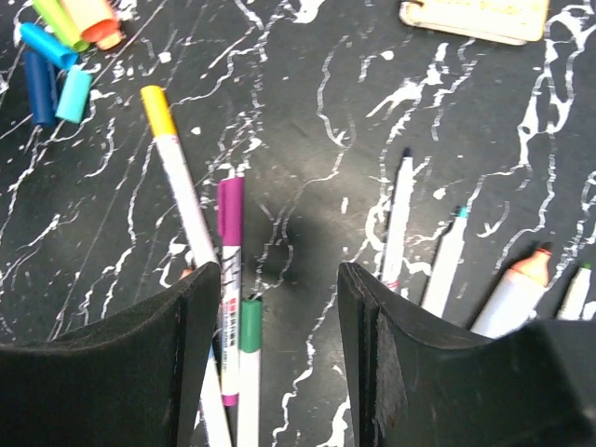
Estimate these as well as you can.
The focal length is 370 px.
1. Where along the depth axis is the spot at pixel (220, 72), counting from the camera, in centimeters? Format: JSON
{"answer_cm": 22.3}
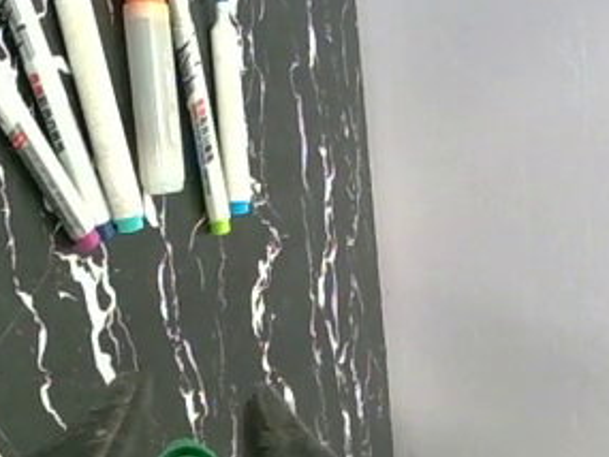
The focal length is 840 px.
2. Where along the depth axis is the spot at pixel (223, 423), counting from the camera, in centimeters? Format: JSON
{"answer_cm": 42.0}
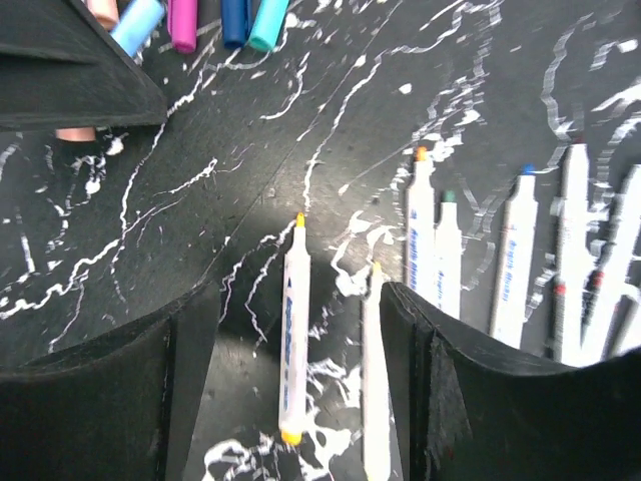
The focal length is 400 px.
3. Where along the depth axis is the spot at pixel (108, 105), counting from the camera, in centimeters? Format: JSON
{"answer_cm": 15.3}
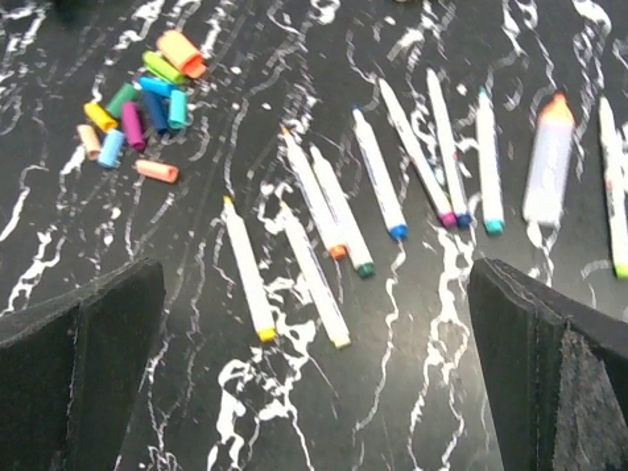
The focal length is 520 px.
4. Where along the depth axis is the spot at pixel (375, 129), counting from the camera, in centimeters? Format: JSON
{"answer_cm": 39.2}
